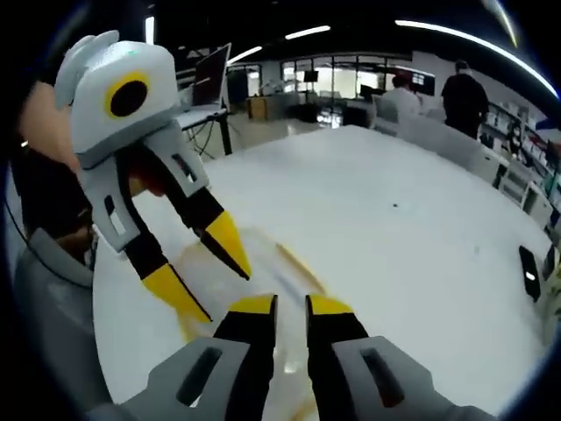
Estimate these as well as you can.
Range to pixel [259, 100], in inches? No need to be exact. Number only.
172
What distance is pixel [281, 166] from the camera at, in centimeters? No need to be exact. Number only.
48
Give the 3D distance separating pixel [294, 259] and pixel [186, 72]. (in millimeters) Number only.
6117
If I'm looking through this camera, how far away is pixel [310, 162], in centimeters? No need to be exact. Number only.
49
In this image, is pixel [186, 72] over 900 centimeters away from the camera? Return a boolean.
false
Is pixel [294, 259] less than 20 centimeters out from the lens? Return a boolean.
false
